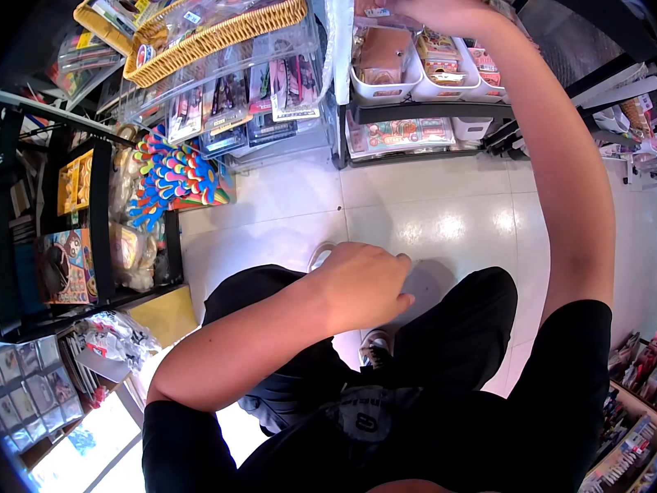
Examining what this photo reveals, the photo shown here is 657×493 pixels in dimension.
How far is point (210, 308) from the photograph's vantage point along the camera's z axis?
29.3 cm

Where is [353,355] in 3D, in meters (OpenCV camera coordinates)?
(0.079, 0.349, 0.758)

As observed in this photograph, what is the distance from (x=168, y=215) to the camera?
2.294 feet

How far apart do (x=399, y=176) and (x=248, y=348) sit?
2.234 ft

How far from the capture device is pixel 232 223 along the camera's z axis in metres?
0.783

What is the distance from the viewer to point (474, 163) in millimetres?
712

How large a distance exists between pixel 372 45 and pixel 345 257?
0.848 ft

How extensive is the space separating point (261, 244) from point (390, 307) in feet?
2.050

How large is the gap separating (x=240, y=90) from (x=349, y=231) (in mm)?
514

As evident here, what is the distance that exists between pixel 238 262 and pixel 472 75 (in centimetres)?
79.3

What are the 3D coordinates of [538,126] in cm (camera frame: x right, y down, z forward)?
(18.7, -11.0, 14.9)

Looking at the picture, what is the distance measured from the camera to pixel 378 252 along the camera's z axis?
264 millimetres

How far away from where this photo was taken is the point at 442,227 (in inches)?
29.37

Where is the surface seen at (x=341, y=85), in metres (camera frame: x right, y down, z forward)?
(0.013, -0.190, 0.256)

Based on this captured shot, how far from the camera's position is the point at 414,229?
0.743 metres

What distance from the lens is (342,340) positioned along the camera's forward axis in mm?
793

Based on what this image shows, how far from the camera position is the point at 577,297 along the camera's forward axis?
5.77 inches

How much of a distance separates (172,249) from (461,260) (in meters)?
0.962
